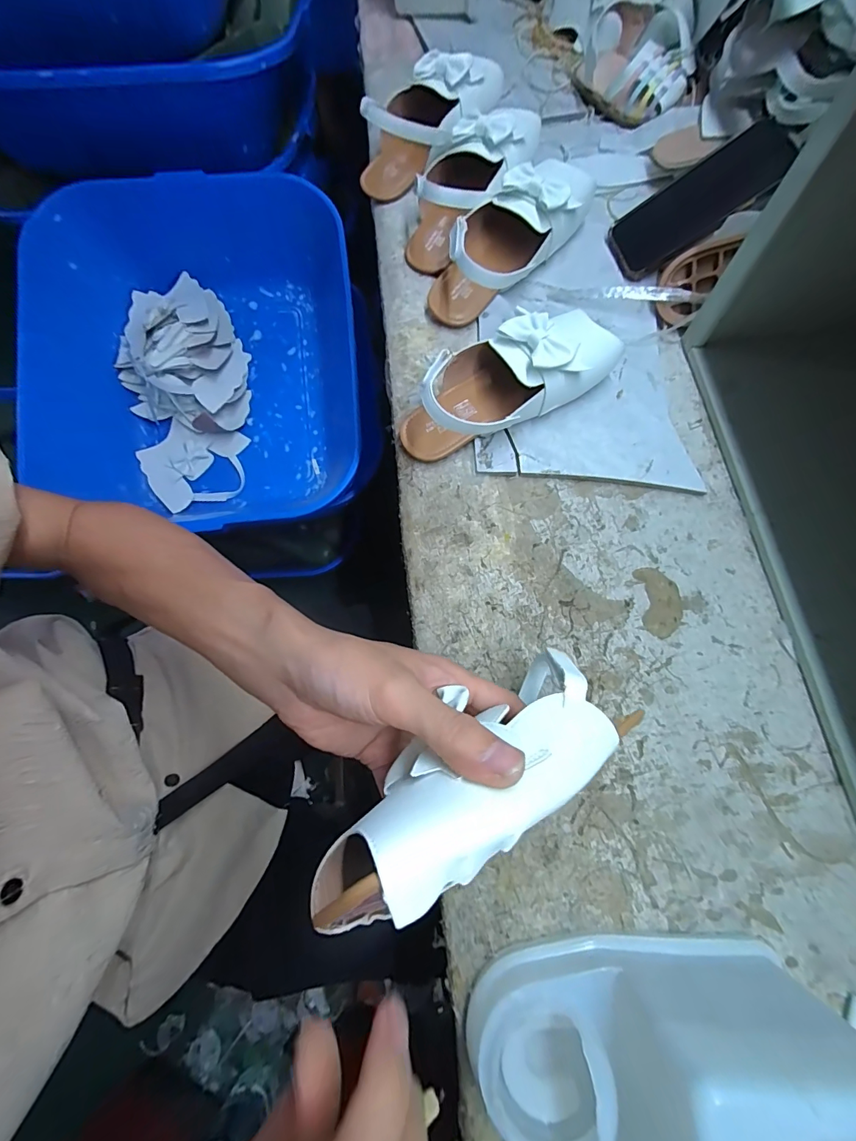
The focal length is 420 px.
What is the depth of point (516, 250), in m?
0.39
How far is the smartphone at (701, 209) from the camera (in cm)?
41.8
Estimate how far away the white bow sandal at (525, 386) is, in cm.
38.6
